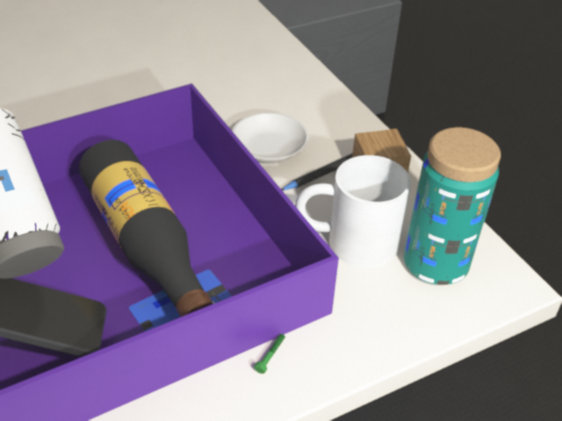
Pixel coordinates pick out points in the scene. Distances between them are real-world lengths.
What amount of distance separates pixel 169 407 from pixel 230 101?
0.438m

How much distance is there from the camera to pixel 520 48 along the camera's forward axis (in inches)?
102.02

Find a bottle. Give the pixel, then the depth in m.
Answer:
[142,222], 0.676 m

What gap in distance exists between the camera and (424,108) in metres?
2.310

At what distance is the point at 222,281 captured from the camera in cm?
70.4

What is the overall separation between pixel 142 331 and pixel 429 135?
1.682 metres

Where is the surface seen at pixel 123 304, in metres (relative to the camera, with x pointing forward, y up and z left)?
(0.680, -0.087, 0.145)

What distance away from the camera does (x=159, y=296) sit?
68.7 cm

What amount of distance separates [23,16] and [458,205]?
731mm

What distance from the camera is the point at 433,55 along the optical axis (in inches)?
99.99

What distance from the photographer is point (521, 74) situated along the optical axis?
2467 mm

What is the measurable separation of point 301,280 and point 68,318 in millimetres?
196

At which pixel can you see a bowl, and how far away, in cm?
(271, 136), 87.0 cm

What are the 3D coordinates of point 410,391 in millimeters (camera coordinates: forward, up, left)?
(1555, -380, -272)

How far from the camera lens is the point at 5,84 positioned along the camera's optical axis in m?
0.939

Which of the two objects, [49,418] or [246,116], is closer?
[49,418]

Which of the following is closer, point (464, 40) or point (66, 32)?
point (66, 32)

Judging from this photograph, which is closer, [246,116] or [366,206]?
[366,206]

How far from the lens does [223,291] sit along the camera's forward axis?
0.694 meters
